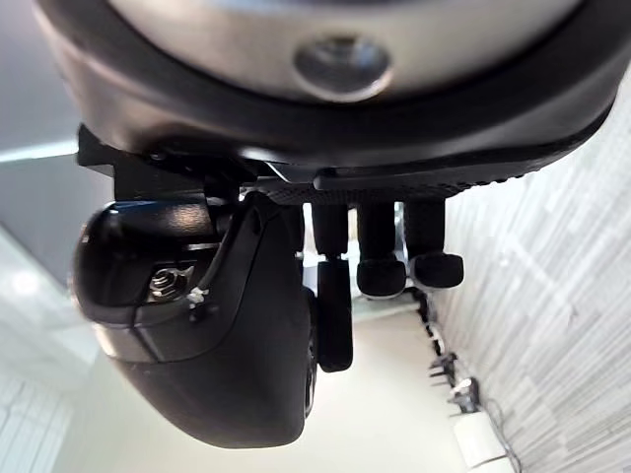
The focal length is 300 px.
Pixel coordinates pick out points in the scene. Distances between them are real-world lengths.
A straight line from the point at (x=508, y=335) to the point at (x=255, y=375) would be 1562mm long.
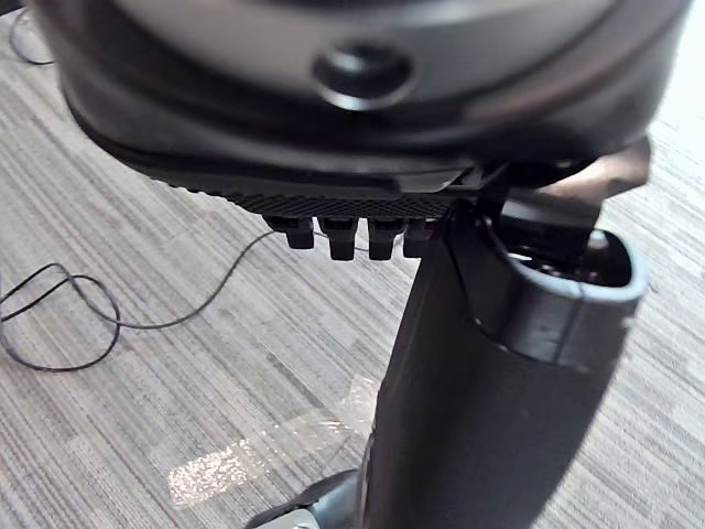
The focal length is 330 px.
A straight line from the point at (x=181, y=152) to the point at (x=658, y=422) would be 881mm long.
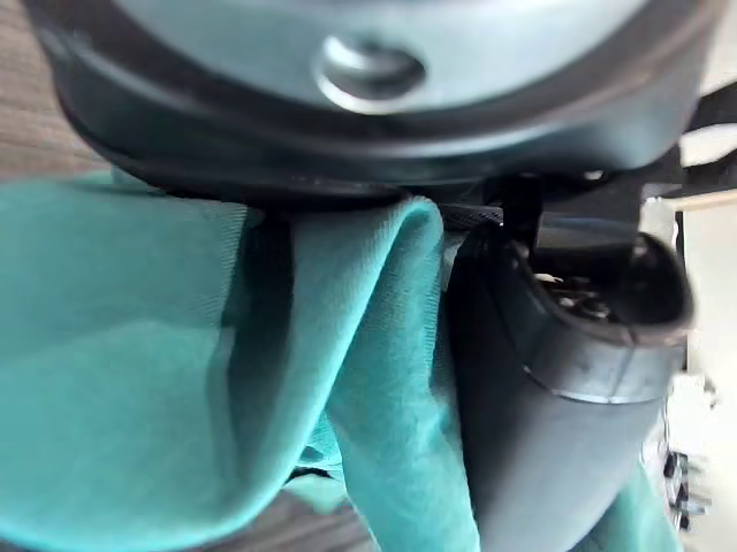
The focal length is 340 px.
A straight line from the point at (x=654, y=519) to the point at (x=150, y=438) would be 124mm long.
